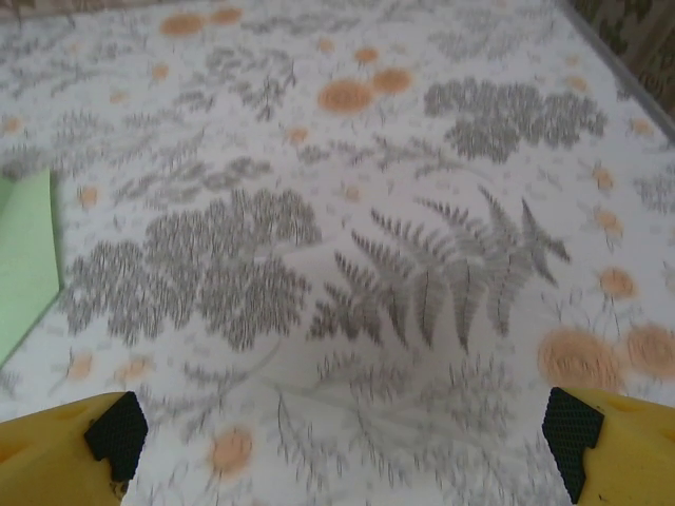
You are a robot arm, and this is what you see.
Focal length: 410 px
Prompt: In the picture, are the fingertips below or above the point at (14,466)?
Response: above

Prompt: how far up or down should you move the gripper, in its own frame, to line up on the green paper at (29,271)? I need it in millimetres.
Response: down: 41

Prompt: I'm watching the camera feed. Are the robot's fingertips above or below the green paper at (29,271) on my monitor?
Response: below

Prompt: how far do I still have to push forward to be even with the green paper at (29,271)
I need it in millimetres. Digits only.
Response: 147

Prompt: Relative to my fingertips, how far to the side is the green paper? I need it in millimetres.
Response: left: 186

